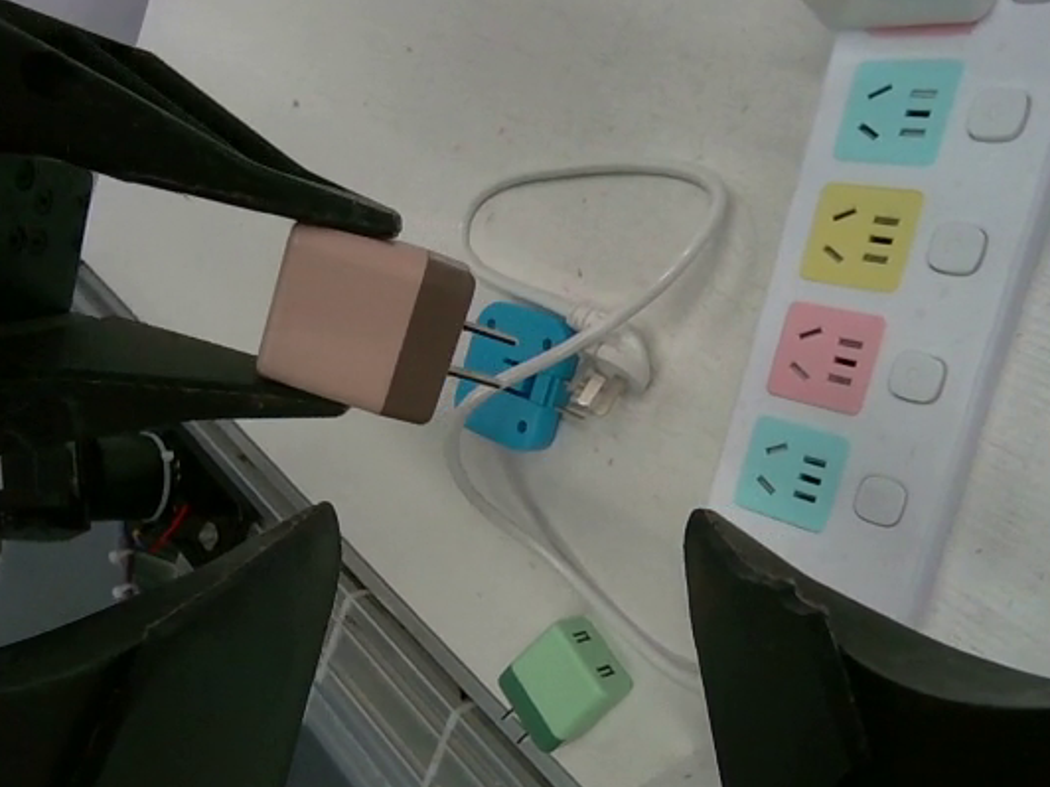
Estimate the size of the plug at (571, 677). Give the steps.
True size ≈ 5.1 cm
Edge pixels: (517, 716), (610, 649)
Size in pixels = sqrt((610 - 517)^2 + (716 - 649)^2) = 115 px
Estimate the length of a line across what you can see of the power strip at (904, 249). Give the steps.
True size ≈ 7.9 cm
Edge pixels: (789, 211), (1026, 289)
Size in pixels = sqrt((1026 - 789)^2 + (289 - 211)^2) = 250 px
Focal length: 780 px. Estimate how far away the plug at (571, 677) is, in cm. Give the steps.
Distance = focal length * true size / size in pixels = 780 * 5.1 / 115 = 34.6 cm
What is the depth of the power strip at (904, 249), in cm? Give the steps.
Distance = focal length * true size / size in pixels = 780 * 7.9 / 250 = 24.6 cm
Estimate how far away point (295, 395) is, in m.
0.188
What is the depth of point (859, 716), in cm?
7.0
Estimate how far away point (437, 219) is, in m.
0.422
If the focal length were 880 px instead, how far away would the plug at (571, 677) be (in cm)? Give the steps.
Distance = focal length * true size / size in pixels = 880 * 5.1 / 115 = 39.0 cm
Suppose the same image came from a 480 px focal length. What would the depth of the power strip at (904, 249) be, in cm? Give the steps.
Distance = focal length * true size / size in pixels = 480 * 7.9 / 250 = 15.2 cm
